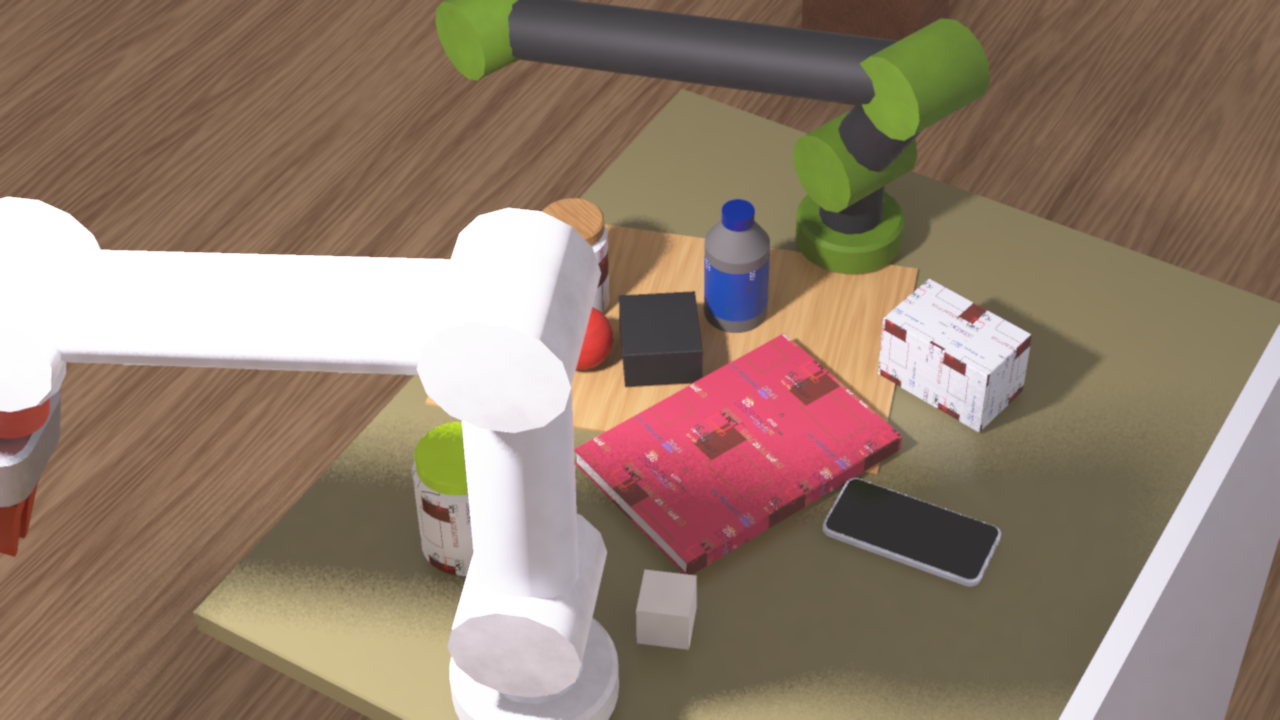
Judging by depth only, is the cube at (666, 609) nearer to the viewer than the spot at (334, 186)? Yes
For this image, determine the depth of the book at (736, 453). Measure in meters. ~1.89 metres
Please report the distance between the lens and the box at (954, 354). Measure in meters. ~1.90 metres
How far back from the lens is the spot at (1073, 492), in meters? ~1.88 metres
Let me know the depth of the spot at (739, 367). Measure in meters. ~1.97 metres
